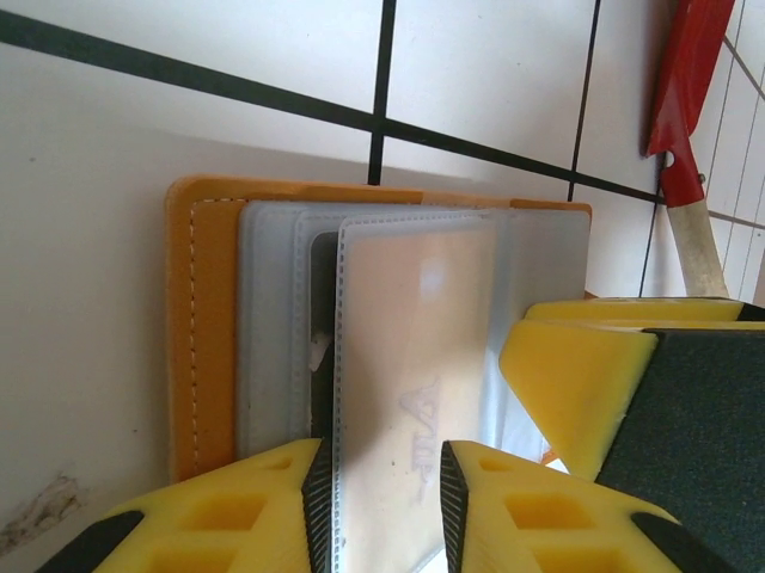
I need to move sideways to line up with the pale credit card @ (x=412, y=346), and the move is 0.6 cm right.
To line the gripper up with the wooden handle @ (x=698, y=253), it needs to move 15.9 cm right.
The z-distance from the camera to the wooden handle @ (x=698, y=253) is 23.7 cm.
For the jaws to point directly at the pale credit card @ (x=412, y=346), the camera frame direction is up.
